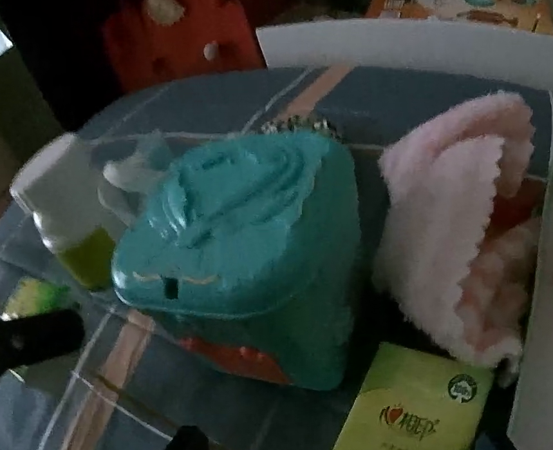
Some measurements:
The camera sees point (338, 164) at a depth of 5.4 inches.
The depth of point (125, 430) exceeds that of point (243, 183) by 1.6 inches.
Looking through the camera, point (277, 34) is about 17.9 inches away.
